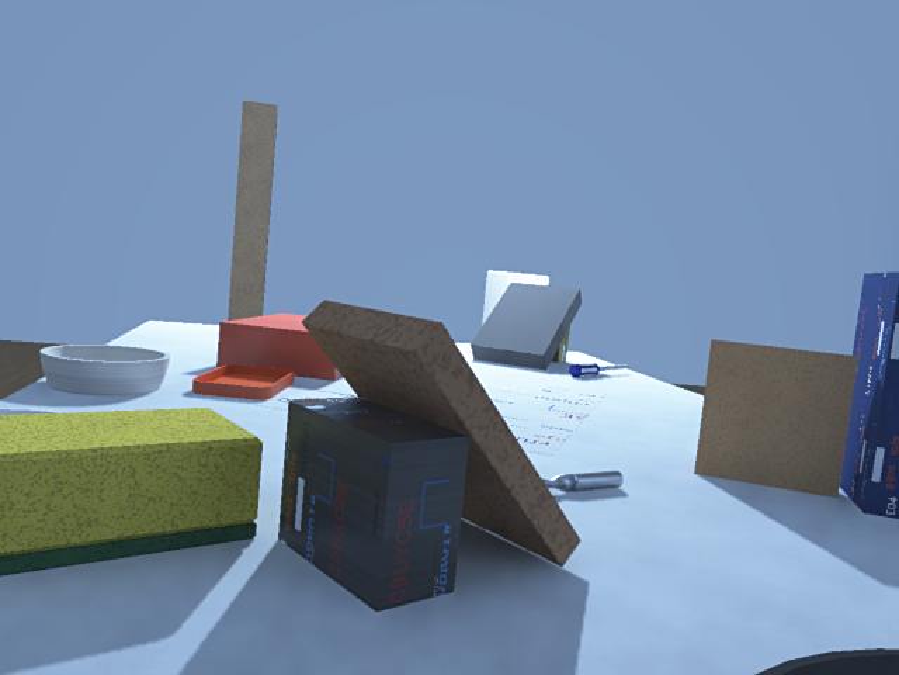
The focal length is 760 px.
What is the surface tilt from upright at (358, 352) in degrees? roughly 44 deg
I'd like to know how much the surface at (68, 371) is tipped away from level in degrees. roughly 78 deg
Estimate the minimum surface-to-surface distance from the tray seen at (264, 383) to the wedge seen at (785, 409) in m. roughly 0.298 m
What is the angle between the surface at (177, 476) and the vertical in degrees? roughly 0 deg
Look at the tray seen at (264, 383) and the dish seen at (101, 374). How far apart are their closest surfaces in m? roughly 0.019 m
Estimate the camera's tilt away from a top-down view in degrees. roughly 85 deg
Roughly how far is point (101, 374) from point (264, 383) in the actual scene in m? roughly 0.134 m
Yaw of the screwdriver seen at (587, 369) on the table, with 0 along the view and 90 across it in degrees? roughly 42 deg
